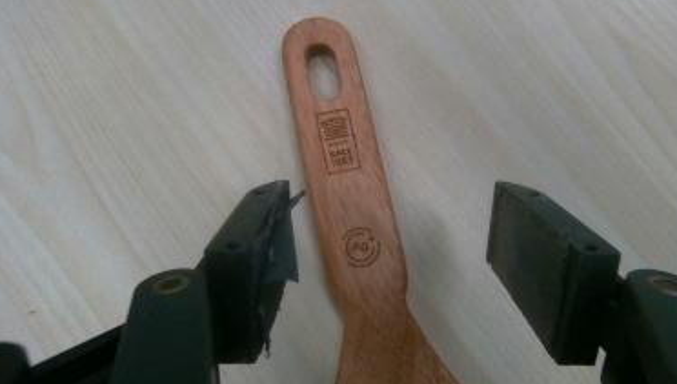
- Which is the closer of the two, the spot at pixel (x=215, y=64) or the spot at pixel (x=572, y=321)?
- the spot at pixel (x=572, y=321)
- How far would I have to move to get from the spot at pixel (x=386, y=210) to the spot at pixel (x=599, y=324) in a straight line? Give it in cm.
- 6.5 centimetres
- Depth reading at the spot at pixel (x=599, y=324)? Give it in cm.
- 6.8 centimetres
